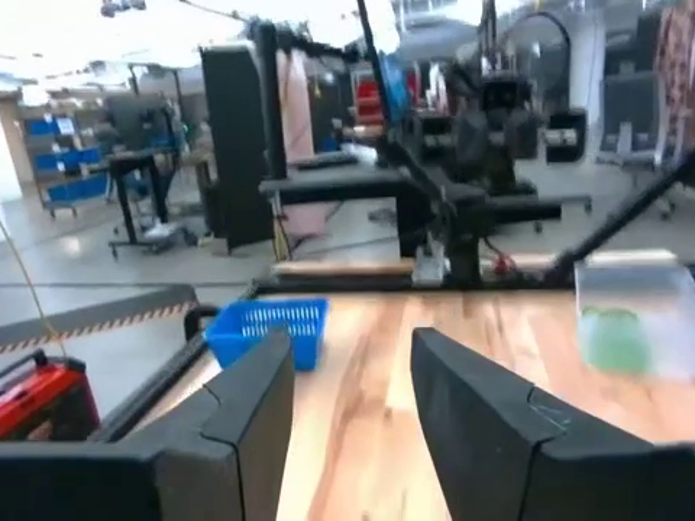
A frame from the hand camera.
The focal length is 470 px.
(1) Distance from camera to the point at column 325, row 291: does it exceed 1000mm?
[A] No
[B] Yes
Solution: A
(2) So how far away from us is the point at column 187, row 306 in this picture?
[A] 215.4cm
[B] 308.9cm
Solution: B
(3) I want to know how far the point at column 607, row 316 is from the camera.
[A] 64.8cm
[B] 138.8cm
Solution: A
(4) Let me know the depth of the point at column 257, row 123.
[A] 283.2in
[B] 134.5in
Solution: B
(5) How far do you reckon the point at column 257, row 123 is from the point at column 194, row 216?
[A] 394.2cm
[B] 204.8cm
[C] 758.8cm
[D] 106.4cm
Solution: B
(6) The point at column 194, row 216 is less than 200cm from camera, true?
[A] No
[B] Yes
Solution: A
